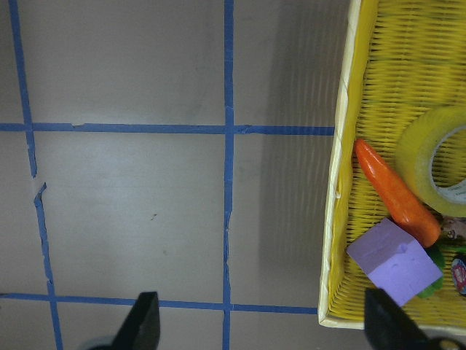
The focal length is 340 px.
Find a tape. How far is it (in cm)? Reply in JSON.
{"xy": [419, 142], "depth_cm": 33.8}
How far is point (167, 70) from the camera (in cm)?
38.1
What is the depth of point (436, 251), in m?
0.377
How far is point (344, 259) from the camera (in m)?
0.408
